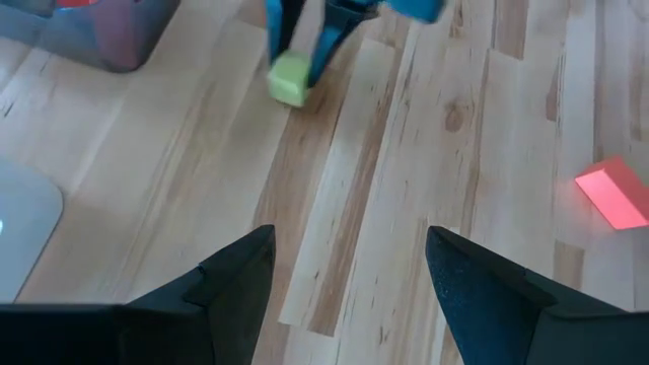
Question: In an unmirrored copy of the camera image, which side of the green block near column 289, row 70 would the red block near column 609, row 181 appear on: right or left?
Answer: Right.

Question: If the wrist camera were aimed at the green block near column 289, row 70, which way should it pan to aim at the red block near column 609, row 181, right or left?
Answer: Right.

